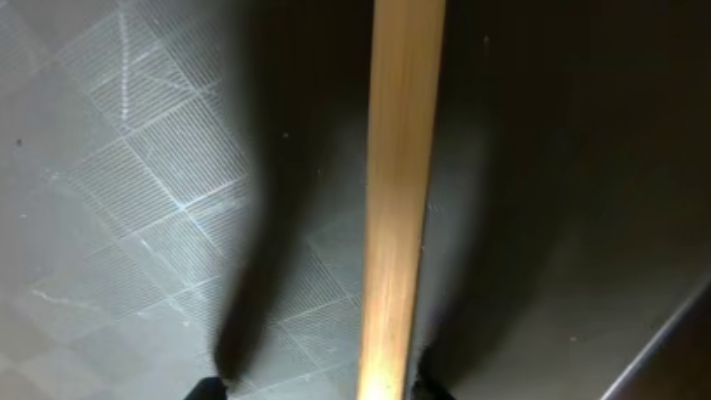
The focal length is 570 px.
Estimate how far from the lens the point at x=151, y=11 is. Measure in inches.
2.6 in from the camera.
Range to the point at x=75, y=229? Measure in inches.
The depth is 3.3 in.
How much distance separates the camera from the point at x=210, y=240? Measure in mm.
84 mm from the camera.
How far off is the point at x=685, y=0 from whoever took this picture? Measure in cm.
6.4 cm.
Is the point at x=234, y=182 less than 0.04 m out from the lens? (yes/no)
No
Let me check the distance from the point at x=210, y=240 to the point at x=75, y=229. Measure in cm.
Around 2.1 cm, point to point.
